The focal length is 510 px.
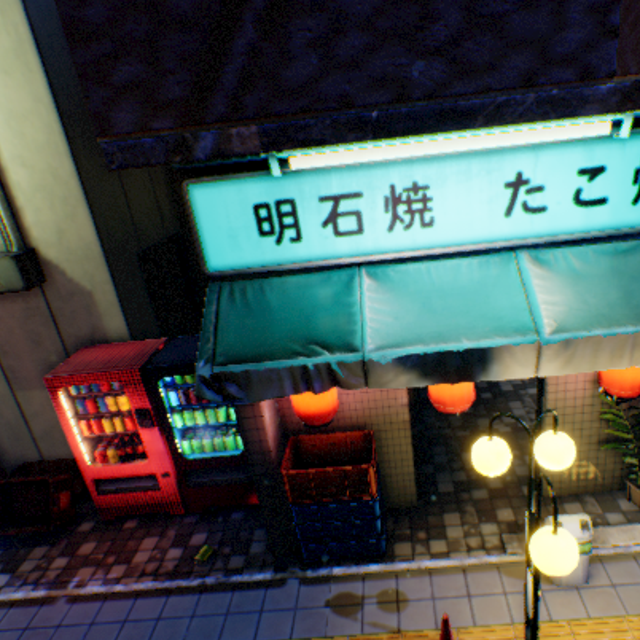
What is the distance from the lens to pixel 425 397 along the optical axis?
8395 millimetres

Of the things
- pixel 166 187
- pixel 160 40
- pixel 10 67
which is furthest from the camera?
pixel 166 187

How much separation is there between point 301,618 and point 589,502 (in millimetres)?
3490

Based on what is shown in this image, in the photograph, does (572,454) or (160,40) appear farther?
(572,454)

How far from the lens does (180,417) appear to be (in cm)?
622

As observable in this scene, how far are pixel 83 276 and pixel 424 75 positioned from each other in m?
5.17

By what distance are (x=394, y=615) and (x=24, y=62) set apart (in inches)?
263

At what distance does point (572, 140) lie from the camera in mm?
3677

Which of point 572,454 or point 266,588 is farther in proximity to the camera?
point 266,588

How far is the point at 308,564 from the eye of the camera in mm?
5450

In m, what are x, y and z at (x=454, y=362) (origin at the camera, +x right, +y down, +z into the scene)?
(1.01, 0.32, 3.67)

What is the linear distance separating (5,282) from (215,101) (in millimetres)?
4586

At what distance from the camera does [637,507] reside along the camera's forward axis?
209 inches

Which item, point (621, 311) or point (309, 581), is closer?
point (621, 311)

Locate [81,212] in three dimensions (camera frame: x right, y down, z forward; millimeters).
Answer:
(-2687, -1205, 6312)

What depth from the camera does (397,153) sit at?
11.0ft

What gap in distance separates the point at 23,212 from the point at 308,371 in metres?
4.48

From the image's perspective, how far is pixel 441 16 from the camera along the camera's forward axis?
2.66 metres

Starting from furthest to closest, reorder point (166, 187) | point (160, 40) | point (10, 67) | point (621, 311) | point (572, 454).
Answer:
point (166, 187) → point (10, 67) → point (621, 311) → point (572, 454) → point (160, 40)

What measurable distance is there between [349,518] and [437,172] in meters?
3.48

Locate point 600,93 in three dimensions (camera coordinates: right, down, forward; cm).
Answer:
(154, -123, 270)

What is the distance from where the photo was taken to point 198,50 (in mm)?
2861

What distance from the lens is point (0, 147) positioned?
6.15 metres
